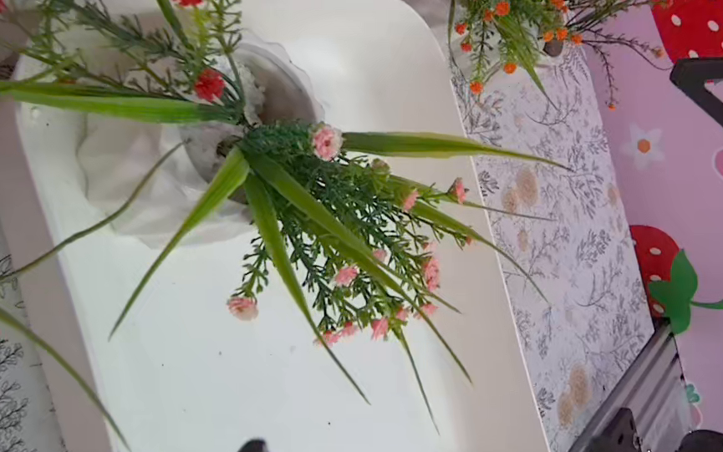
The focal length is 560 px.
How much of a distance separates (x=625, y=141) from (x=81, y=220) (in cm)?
69.4

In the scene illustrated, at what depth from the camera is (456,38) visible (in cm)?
42.2

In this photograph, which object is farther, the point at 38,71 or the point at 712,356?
the point at 712,356

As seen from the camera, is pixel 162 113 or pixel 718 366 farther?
pixel 718 366

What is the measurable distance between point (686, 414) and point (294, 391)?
64.0 cm

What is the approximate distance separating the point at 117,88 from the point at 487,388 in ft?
1.006

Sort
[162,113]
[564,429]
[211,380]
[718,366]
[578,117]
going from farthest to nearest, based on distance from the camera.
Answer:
[718,366], [578,117], [564,429], [211,380], [162,113]

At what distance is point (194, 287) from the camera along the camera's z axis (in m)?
0.312

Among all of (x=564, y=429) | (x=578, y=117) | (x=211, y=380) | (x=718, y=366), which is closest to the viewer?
(x=211, y=380)

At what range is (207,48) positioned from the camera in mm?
215

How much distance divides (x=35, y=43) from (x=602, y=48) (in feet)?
2.361

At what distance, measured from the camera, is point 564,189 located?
0.601 meters

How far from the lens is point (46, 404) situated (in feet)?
0.885

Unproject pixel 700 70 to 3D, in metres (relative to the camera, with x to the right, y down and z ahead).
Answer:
(0.215, -0.091, 0.320)

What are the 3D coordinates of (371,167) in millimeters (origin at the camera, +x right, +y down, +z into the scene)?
(5, -22, 221)

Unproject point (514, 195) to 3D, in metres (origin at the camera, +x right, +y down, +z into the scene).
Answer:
(0.150, -0.028, 0.530)

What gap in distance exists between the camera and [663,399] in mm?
699

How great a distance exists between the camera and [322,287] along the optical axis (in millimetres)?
206

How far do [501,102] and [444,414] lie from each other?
277mm

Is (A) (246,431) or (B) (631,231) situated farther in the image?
(B) (631,231)

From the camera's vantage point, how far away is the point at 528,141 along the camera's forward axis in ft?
1.840

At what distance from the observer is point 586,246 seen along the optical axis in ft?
2.033

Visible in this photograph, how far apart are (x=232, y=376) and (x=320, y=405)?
61 millimetres
